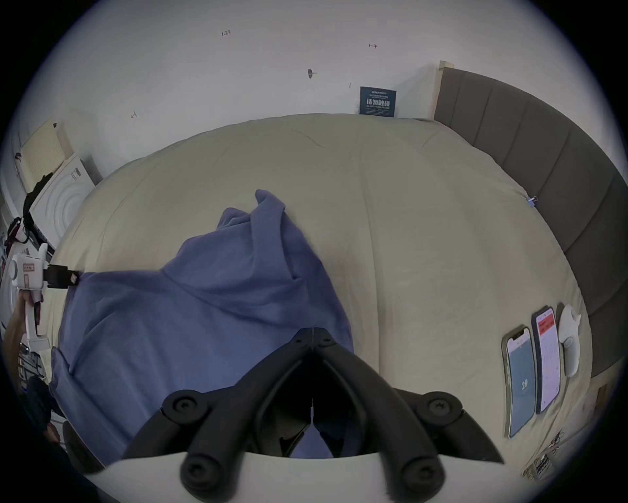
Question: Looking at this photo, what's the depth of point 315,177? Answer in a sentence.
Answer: Looking through the camera, point 315,177 is about 29.1cm away.

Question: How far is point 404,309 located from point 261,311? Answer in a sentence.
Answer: Taking depth into account, point 404,309 and point 261,311 are 13.7cm apart.

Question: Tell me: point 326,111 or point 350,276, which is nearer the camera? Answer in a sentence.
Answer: Between point 326,111 and point 350,276, the one closer to the camera is point 350,276.

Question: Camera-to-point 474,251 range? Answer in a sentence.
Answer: Point 474,251 lies at roughly 19.4cm from the camera.

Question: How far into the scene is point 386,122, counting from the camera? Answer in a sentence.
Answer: The camera sees point 386,122 at a depth of 51.6cm.

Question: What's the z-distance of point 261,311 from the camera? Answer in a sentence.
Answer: Point 261,311 is at a depth of 16.1cm.

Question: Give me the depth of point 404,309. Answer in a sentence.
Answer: Point 404,309 appears at a camera distance of 16.4cm.

